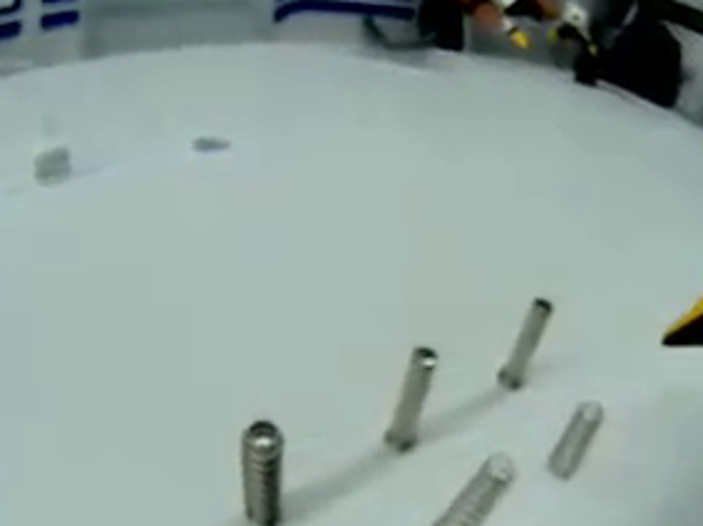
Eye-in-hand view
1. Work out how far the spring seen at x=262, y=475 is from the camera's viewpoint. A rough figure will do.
about 18 centimeters
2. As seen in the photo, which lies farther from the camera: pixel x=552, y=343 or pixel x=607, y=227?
pixel x=607, y=227
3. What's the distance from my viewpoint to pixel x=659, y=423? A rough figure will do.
about 28 centimeters
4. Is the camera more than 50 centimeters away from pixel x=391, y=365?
no
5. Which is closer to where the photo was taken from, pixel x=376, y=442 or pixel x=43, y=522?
pixel x=43, y=522
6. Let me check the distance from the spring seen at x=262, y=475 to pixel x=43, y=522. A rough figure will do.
about 11 centimeters
